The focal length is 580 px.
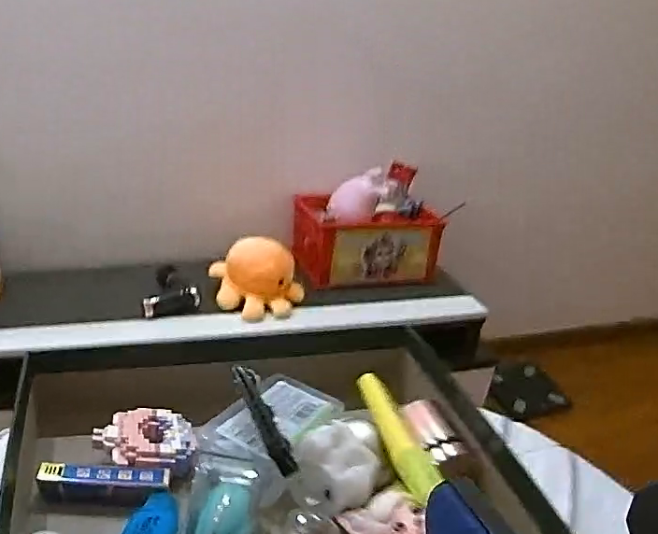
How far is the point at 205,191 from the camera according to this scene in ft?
4.434

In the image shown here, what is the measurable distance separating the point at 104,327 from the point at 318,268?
503mm

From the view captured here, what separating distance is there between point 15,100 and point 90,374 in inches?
39.96

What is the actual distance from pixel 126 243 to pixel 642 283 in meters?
1.962

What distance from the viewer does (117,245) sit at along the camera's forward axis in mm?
1319

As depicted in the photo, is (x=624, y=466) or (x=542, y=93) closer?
(x=624, y=466)

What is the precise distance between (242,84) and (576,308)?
1.444 meters

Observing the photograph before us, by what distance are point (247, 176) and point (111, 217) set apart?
0.341 metres

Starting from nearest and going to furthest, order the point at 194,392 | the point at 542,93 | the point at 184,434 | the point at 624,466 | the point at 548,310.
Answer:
the point at 184,434
the point at 194,392
the point at 624,466
the point at 542,93
the point at 548,310

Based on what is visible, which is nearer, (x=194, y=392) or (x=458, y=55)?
(x=194, y=392)

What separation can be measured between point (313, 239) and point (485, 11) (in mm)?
814

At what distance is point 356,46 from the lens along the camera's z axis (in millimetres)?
1355

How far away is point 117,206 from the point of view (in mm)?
1285

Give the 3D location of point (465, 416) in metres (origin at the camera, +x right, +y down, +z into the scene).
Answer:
(0.091, 0.092, 0.354)

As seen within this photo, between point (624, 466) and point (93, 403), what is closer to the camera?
point (93, 403)

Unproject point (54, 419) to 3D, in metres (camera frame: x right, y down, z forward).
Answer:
(-0.181, 0.103, 0.345)

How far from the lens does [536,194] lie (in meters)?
1.741

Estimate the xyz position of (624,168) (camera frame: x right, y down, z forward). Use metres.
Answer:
(1.080, -0.360, 1.857)

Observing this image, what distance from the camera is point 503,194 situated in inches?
66.41

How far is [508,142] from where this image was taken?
1629 mm

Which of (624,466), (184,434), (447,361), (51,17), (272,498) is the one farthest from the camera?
(624,466)

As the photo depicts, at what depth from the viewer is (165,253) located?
1.373 m

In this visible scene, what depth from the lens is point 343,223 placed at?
4.190 feet
